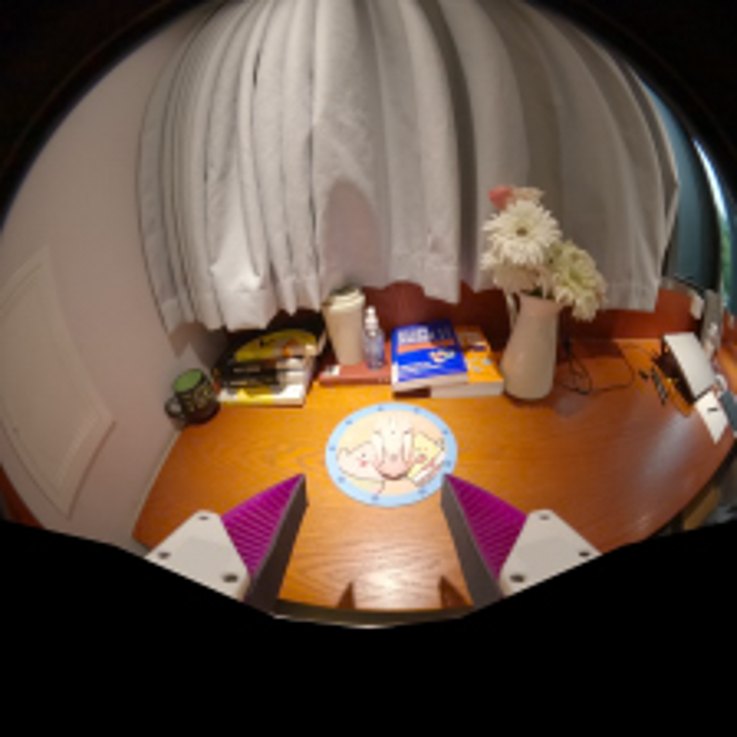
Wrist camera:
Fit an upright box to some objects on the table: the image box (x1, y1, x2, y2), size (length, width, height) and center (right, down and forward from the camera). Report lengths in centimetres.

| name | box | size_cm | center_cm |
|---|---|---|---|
| round blue placemat | [326, 401, 457, 507] | [20.7, 20.2, 3.3] | [3.5, 12.4, 46.0] |

